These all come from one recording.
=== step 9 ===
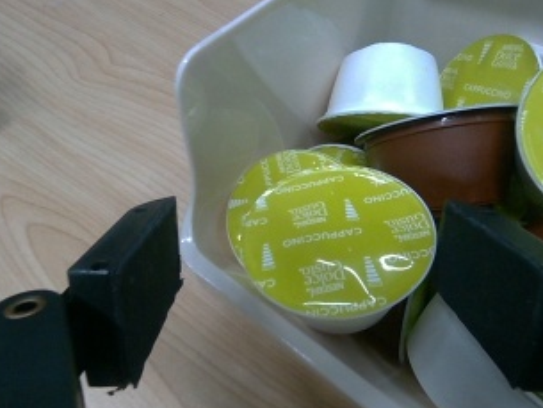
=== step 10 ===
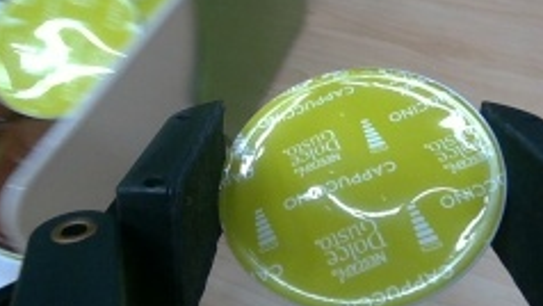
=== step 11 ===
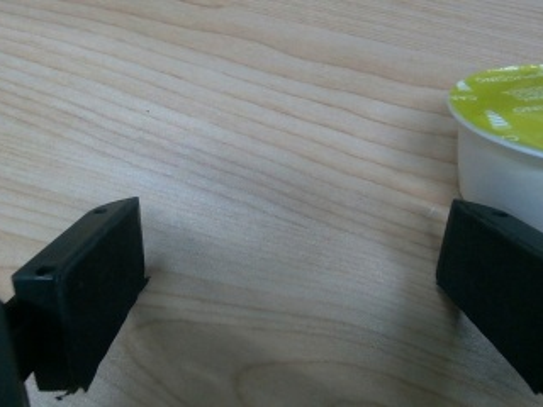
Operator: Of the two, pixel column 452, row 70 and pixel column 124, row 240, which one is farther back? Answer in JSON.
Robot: {"result": "pixel column 452, row 70"}
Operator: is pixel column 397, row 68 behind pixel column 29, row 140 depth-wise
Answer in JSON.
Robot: {"result": true}
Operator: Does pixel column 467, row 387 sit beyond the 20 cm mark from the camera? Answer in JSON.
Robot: {"result": false}
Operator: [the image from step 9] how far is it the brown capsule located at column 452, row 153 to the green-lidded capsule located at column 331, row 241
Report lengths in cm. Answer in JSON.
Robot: {"result_cm": 4.3}
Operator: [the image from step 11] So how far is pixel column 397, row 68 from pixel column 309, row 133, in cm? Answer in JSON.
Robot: {"result_cm": 4.6}
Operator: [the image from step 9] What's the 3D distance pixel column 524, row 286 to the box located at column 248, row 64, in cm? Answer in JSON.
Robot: {"result_cm": 9.1}
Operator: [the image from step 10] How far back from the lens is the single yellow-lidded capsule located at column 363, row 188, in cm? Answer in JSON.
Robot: {"result_cm": 7.8}
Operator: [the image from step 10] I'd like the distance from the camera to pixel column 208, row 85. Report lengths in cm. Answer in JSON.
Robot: {"result_cm": 20.2}
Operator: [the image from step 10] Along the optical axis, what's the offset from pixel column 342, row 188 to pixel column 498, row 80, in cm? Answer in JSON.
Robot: {"result_cm": 21.8}
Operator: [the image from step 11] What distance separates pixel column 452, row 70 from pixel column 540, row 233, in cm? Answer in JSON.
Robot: {"result_cm": 8.8}
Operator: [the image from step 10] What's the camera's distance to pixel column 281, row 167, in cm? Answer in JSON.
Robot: {"result_cm": 8.4}
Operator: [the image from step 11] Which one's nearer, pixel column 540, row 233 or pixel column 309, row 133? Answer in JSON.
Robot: {"result": "pixel column 540, row 233"}
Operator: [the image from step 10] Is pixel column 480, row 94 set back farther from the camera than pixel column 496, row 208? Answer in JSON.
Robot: {"result": true}
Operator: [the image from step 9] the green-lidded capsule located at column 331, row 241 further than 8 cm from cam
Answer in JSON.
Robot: {"result": true}
